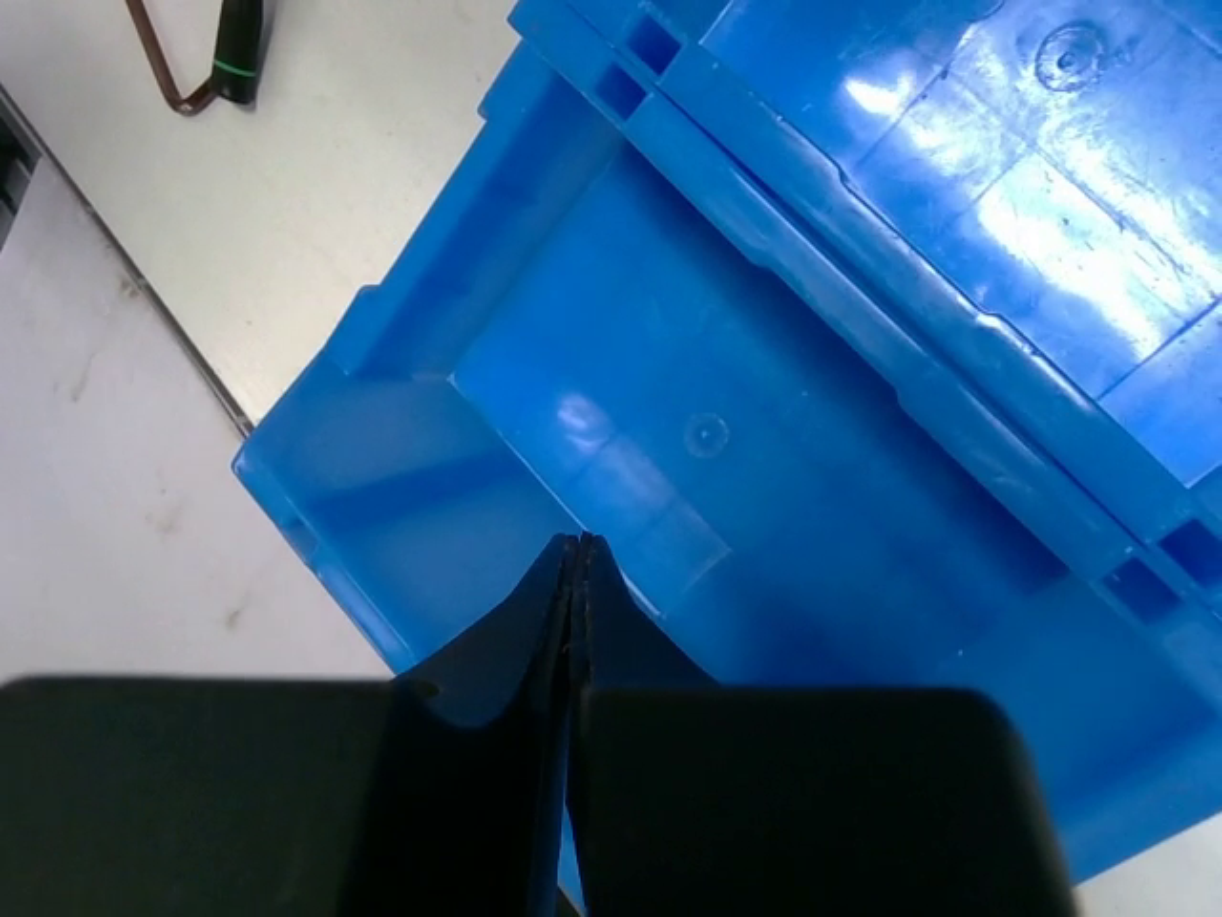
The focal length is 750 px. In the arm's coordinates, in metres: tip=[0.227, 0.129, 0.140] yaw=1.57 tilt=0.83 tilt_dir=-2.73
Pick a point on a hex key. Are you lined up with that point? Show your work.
Hex key: at (163, 67)
Spot straight below the gripper: (741, 470)
Error right in the image ≈ -0.284 m
Error up in the image ≈ 0.175 m
Image right, in the arm's axes = (cos(yaw), sin(yaw)) = (cos(1.57), sin(1.57)) = (0.001, 1.000)
Image up, in the arm's axes = (-sin(yaw), cos(yaw)) = (-1.000, 0.001)
Move = error right * image right + error up * image up = -0.284 * (0.001, 1.000) + 0.175 * (-1.000, 0.001) = (-0.175, -0.284) m
Target = tip + move = (0.227, 0.129) + (-0.175, -0.284) = (0.052, -0.155) m
Distance to move = sqrt((-0.175)^2 + (-0.284)^2) = 0.334 m
Lined up (within 0.02 m)? 0.334 >= 0.02, so no
